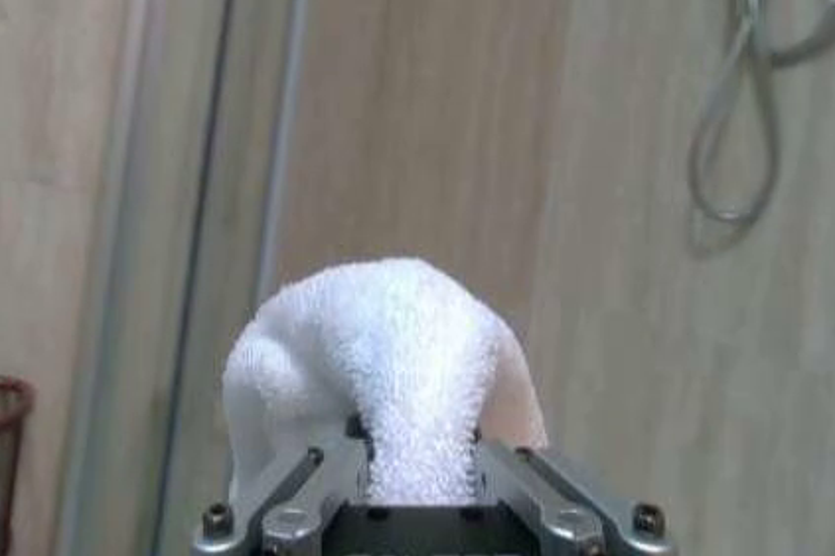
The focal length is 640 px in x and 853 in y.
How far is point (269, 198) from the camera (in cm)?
57.7
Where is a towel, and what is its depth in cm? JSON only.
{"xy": [385, 342], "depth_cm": 19.5}
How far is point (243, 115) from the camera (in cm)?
61.4
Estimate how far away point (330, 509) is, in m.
0.143
